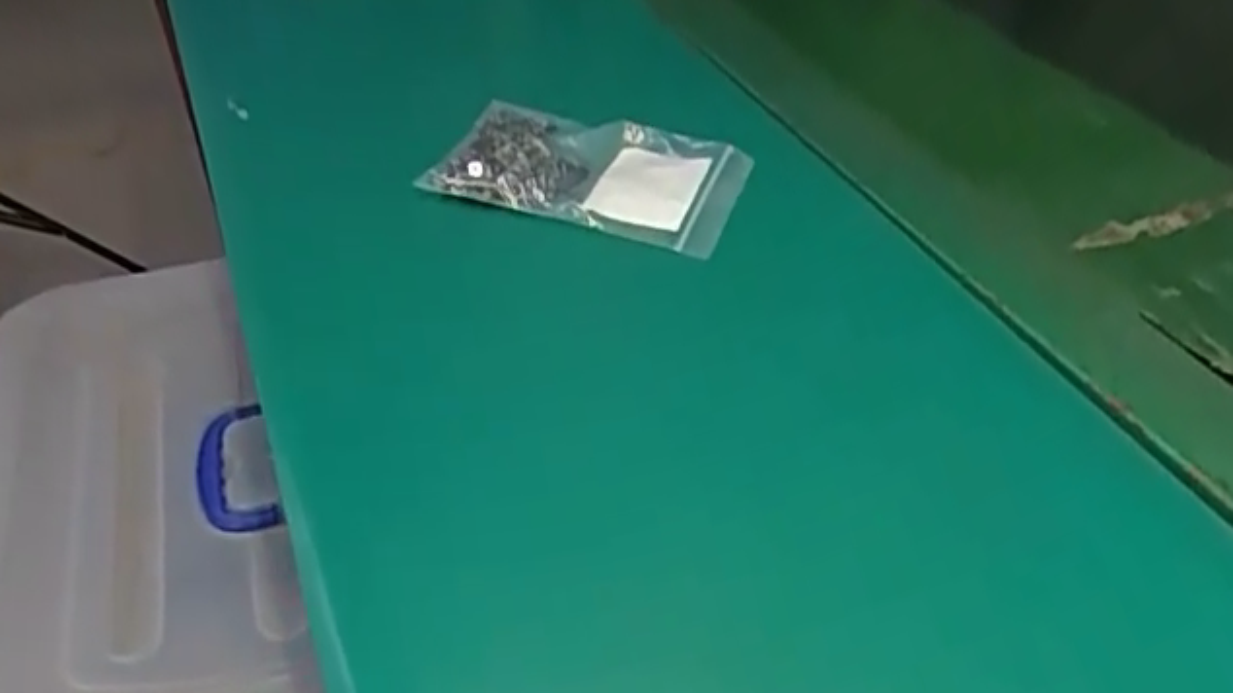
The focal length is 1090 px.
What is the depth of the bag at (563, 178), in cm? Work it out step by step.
Edge pixels: (462, 140), (735, 206)
Actual size ~ 14.3 cm
Apparent size = sqrt((735 - 462)**2 + (206 - 140)**2) = 281 px
Distance from the camera = focal length * actual size / apparent size = 1090 * 14.3 / 281 = 55.5 cm
